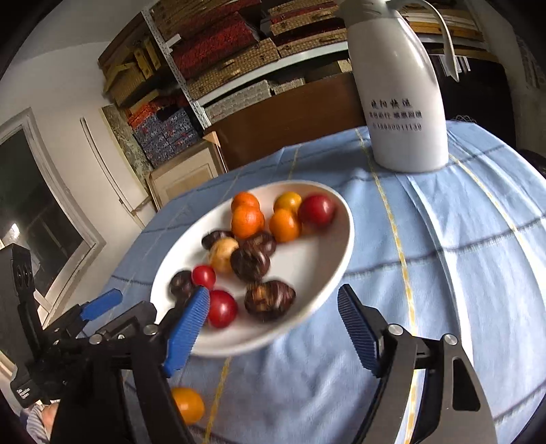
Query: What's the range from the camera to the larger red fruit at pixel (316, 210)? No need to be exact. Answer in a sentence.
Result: In this image, the depth of the larger red fruit at pixel (316, 210) is roughly 21 centimeters.
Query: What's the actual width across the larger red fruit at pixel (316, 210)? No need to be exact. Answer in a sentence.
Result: The true width of the larger red fruit at pixel (316, 210) is 4 centimeters.
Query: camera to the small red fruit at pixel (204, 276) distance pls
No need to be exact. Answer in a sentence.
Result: Relative to the camera, the small red fruit at pixel (204, 276) sits at a depth of 22 centimeters.
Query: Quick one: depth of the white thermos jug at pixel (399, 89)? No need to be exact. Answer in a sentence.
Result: The distance from the camera to the white thermos jug at pixel (399, 89) is 19 centimeters.
